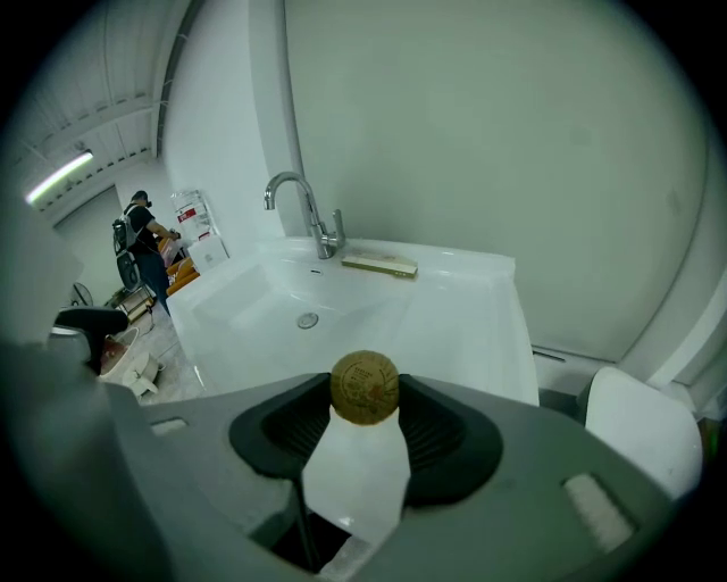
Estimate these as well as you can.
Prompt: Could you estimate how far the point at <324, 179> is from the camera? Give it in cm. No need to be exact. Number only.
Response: 58

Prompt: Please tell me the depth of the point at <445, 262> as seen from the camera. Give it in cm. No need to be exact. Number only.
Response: 39

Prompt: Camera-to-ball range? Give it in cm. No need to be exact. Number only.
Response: 10

